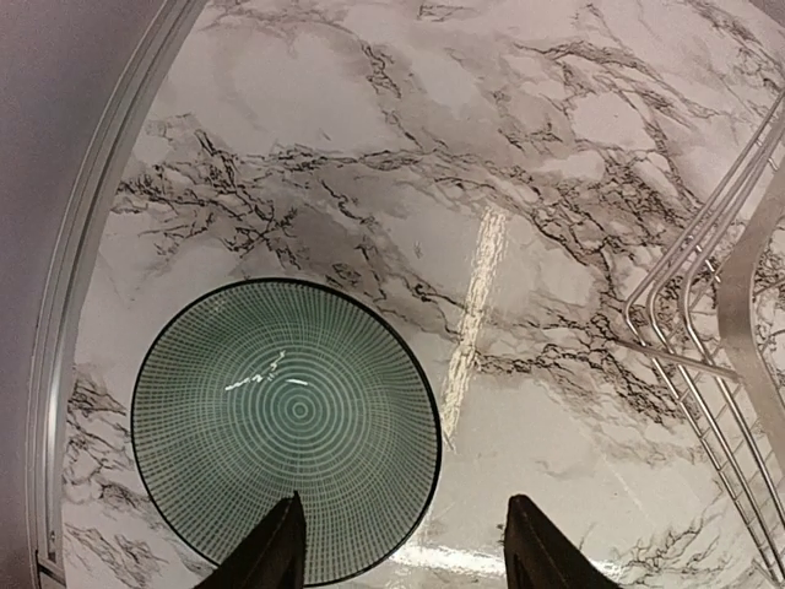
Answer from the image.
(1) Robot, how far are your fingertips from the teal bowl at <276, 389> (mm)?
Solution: 103 millimeters
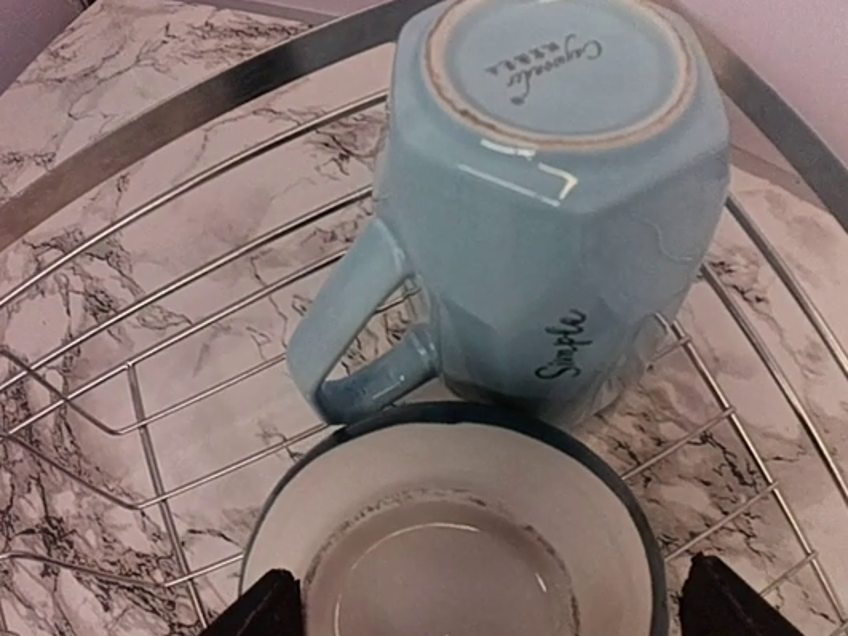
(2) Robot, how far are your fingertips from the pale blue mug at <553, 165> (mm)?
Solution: 77 millimeters
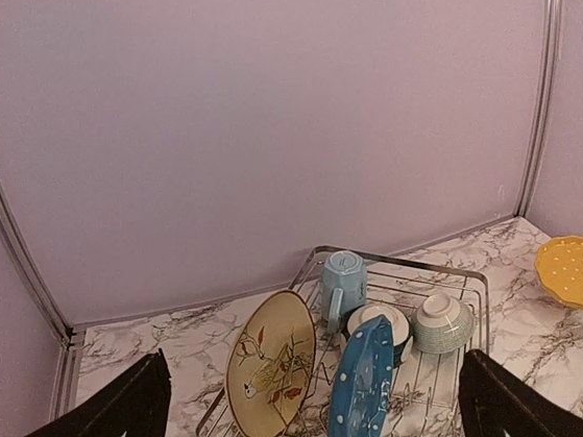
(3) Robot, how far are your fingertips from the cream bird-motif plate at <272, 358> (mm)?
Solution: 356 millimeters
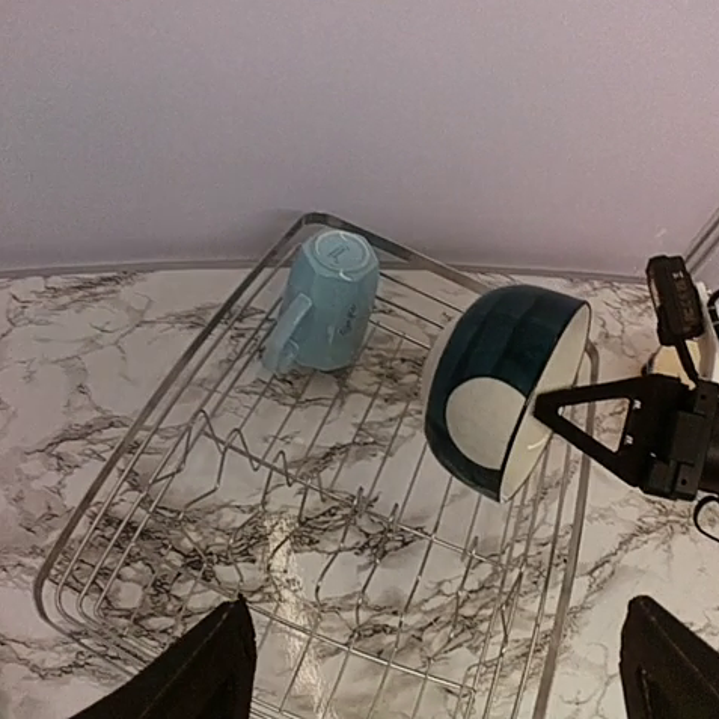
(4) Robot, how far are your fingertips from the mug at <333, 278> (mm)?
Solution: 320 millimeters
